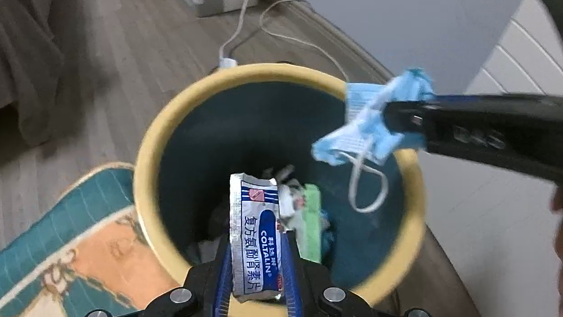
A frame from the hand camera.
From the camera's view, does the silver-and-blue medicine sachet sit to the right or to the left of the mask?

left

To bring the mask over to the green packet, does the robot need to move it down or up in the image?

down

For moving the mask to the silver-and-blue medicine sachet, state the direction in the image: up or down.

down

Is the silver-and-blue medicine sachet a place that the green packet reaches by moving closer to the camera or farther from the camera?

closer

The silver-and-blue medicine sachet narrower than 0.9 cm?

no

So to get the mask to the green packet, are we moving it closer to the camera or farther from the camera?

farther

